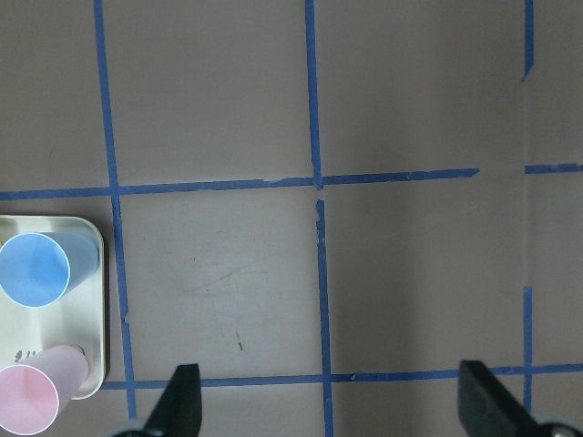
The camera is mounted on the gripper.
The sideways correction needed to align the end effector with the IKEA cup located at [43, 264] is thirty centimetres left.
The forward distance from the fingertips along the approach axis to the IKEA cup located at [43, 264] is thirty-one centimetres.
